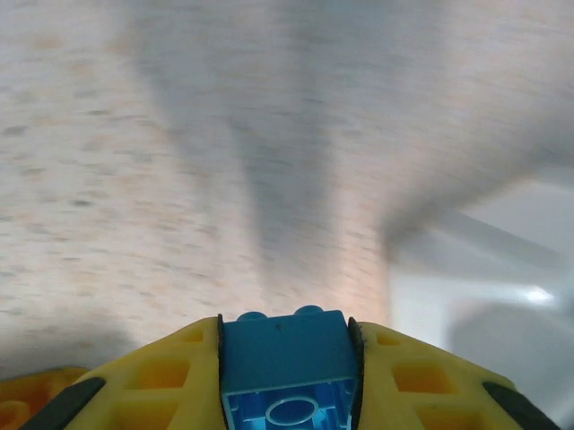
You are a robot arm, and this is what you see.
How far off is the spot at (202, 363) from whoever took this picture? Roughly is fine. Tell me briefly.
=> The camera is separated from the spot at (202, 363) by 7cm.
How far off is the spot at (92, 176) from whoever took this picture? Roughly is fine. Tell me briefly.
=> The camera is separated from the spot at (92, 176) by 12cm.
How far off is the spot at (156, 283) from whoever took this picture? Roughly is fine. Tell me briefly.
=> The camera is separated from the spot at (156, 283) by 14cm.
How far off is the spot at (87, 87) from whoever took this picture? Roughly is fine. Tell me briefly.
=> The camera is separated from the spot at (87, 87) by 11cm.
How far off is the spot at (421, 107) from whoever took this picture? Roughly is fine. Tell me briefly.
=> The camera is separated from the spot at (421, 107) by 17cm.
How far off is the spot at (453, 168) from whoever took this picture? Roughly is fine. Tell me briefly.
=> The camera is separated from the spot at (453, 168) by 20cm.
